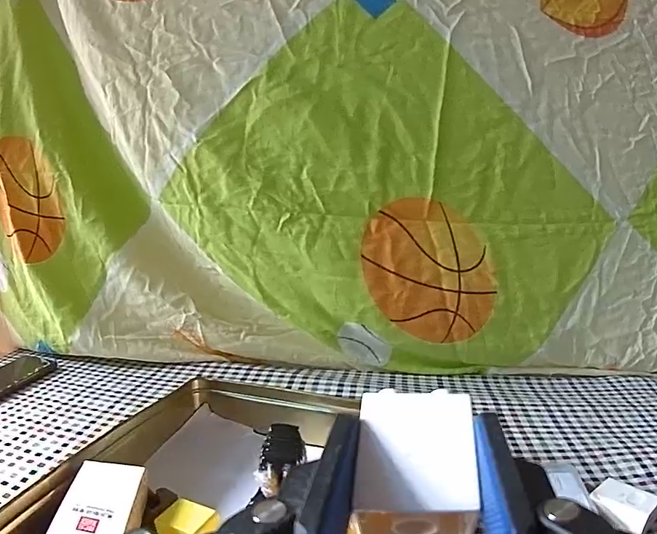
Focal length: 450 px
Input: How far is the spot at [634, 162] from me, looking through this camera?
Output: The camera is 0.448 meters from the spot at [634, 162].
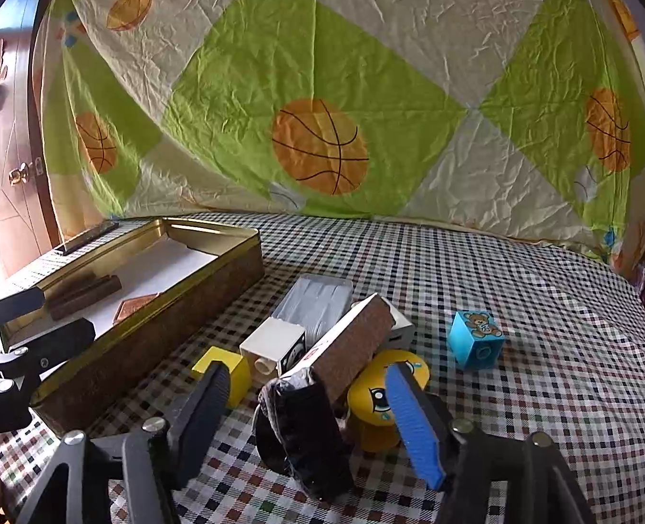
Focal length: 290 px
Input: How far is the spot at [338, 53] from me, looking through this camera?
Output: The camera is 0.367 meters from the spot at [338, 53].
